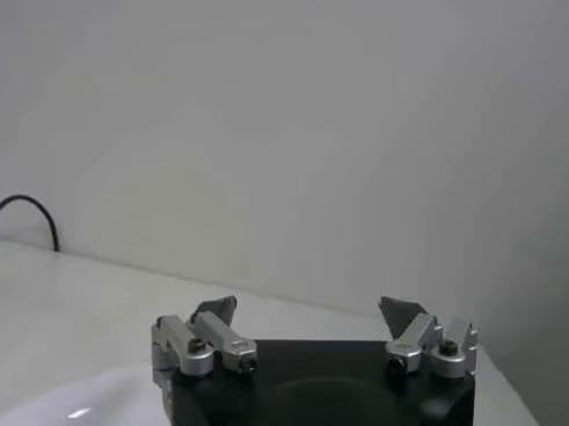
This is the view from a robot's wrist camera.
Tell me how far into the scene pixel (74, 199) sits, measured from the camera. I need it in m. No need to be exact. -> ~0.56 meters
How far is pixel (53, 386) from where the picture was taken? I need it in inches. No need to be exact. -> ~12 inches
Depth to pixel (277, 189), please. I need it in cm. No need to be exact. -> ~51 centimeters
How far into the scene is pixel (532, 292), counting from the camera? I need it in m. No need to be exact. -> ~0.48 meters
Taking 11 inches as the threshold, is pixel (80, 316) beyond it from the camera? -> yep
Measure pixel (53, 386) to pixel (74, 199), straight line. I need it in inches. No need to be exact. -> ~13 inches
